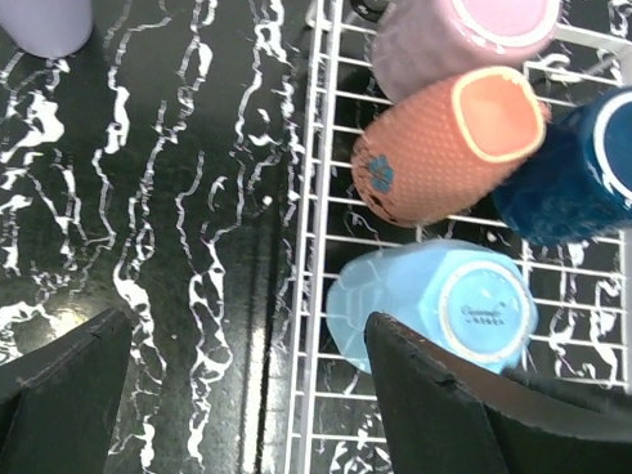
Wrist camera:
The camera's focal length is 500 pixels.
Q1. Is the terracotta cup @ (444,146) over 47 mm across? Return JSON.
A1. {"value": true}

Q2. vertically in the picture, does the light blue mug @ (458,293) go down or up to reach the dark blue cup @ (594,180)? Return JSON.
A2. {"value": "up"}

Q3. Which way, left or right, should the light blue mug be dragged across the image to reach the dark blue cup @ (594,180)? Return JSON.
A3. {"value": "right"}

